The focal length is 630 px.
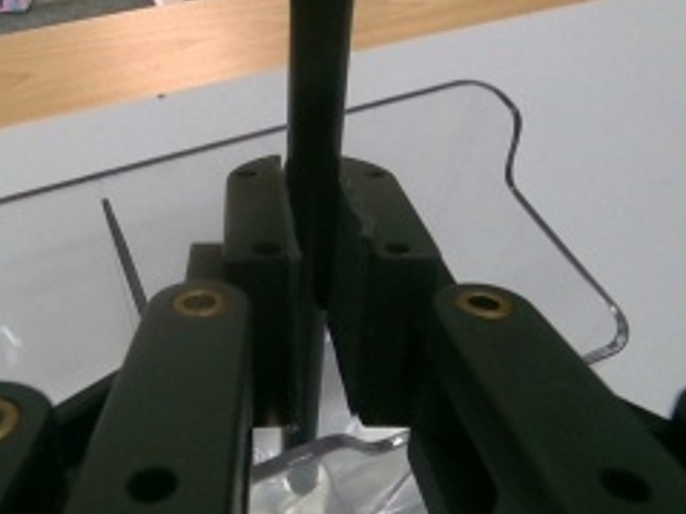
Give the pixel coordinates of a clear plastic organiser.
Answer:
(7, 271)

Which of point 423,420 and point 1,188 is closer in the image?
point 423,420

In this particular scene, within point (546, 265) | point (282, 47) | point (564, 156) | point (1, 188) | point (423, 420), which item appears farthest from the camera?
point (282, 47)

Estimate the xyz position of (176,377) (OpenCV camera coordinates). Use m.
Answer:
(-0.018, 0.013, 0.066)

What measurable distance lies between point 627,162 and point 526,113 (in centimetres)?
4.7

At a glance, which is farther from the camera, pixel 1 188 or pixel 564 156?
pixel 564 156

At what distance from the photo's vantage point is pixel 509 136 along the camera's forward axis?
13.4 centimetres

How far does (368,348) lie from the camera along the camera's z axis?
0.09 metres

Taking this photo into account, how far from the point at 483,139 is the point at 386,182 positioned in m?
0.04

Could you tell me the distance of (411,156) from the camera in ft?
0.47

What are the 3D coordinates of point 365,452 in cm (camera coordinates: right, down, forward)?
(0.3, 2.6, 8.4)

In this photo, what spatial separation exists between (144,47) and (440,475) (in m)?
0.31

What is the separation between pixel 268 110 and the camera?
276mm

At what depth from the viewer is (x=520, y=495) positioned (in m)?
0.06

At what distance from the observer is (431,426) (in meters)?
0.09

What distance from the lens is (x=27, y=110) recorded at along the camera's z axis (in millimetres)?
288

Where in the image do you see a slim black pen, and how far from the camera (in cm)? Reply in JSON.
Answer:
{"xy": [320, 99], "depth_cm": 9.7}

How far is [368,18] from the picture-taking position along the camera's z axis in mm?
358
